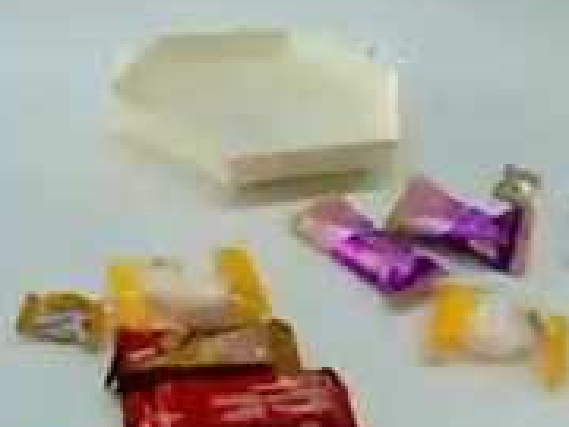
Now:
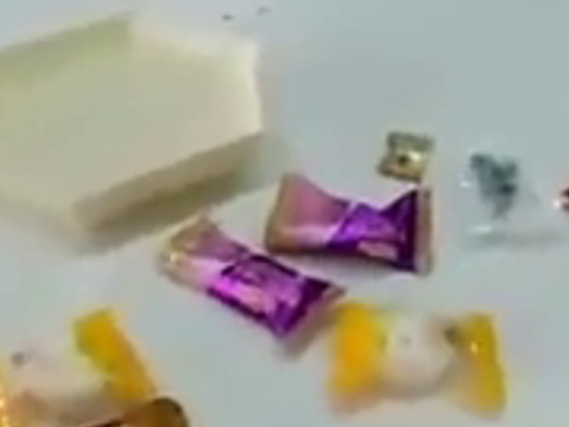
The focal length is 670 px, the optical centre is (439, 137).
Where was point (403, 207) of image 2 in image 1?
[509, 217]
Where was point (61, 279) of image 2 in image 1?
[202, 220]
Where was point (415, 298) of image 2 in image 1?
[507, 290]
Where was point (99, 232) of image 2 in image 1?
[244, 191]
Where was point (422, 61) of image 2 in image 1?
[542, 116]
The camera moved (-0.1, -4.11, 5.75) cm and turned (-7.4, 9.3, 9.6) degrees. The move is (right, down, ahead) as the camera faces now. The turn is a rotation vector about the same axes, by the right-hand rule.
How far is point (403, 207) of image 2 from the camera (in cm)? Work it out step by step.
Same point in image 1: (509, 217)
Lens distortion: small
Without the rotation = (509, 217) rotated by (7.4, -9.3, -9.6) degrees = (405, 127)
Parallax in y = 127 - 207 = -80 px
Pixels from centre = 127 - 137 = -10 px
Depth = (focal length × move down - pixels from centre × move ahead) / parallax = (670 × (-4.11) - (-10) × 5.75) / (-80) = (-2753.7 - (-57.5)) / (-80) = -2696.2 / (-80) = 33.7 cm
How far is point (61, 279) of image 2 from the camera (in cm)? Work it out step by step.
Same point in image 1: (202, 220)
Lens distortion: too large to triangulate
Estimated depth ≈ 28.0 cm
